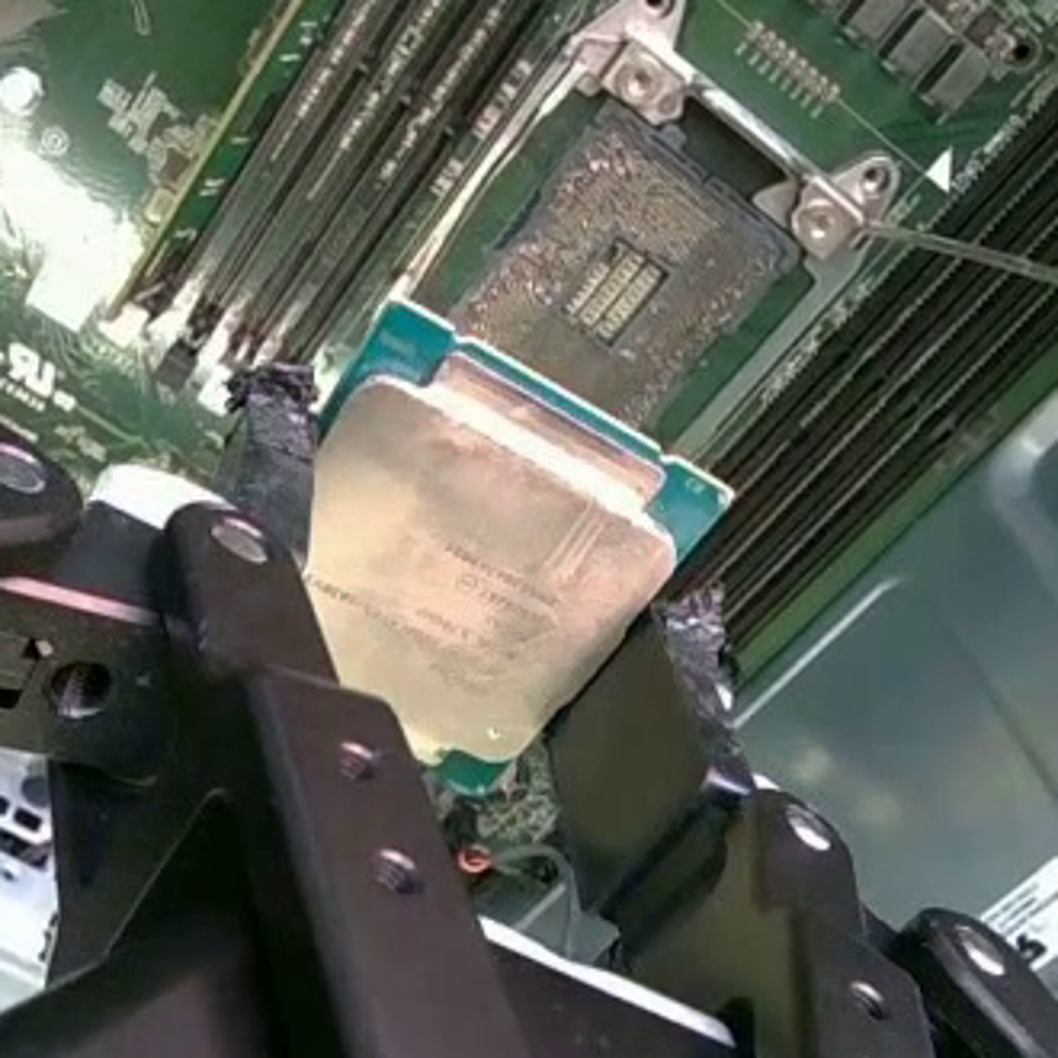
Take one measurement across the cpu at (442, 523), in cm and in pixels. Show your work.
Physical size ≈ 4.3 cm
Edges: (325, 435), (613, 651)
Apparent size = √((613 − 325)² + (651 − 435)²) = 360 px
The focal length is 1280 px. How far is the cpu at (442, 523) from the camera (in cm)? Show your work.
Depth = focal length × physical size ÷ apparent size = 1280 × 4.3 ÷ 360 = 15.3 cm
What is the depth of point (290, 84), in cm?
24.1
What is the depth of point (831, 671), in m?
0.29
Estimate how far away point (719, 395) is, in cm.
27.4
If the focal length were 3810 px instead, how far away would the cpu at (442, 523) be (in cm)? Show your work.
Depth = focal length × physical size ÷ apparent size = 3810 × 4.3 ÷ 360 = 45.5 cm
